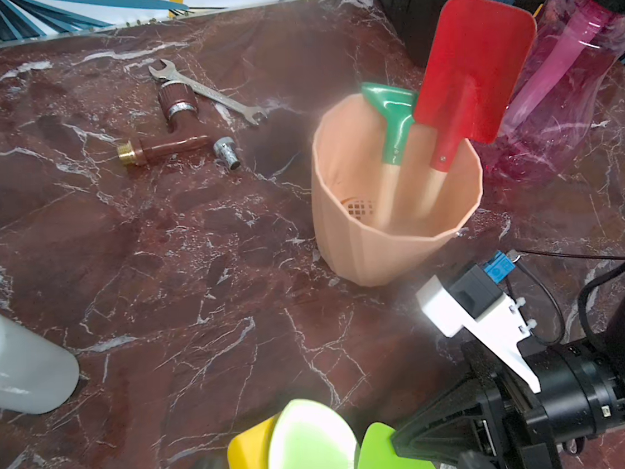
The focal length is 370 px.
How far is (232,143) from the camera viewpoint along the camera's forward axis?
1.365 ft

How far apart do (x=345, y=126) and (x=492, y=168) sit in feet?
0.747

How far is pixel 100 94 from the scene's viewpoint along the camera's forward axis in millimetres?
449

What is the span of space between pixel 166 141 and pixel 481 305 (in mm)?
336

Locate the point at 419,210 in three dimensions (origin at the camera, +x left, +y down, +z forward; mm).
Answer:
(-100, -20, 340)

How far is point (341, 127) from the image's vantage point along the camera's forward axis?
334mm

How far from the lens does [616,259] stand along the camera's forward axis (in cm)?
42.3

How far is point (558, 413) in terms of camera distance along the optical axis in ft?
0.746

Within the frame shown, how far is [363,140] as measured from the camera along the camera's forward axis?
0.363m

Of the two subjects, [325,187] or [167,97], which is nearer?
[325,187]

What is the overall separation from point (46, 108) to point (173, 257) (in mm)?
221

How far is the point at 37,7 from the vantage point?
48.1 cm

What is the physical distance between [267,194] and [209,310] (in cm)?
13.2

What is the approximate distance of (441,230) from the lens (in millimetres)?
325

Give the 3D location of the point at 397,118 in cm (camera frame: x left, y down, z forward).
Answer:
(-7.4, -9.2, 32.3)

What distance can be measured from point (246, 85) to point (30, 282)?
0.303m

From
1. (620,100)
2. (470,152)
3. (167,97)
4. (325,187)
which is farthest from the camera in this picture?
(620,100)

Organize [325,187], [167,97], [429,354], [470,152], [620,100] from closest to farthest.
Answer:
1. [325,187]
2. [470,152]
3. [429,354]
4. [167,97]
5. [620,100]

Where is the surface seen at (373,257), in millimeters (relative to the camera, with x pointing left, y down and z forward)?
(-49, 17, 294)

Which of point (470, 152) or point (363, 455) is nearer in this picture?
point (363, 455)

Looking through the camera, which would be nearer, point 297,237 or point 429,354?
point 429,354

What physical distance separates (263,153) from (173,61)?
16.9 centimetres

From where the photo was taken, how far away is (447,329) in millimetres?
239
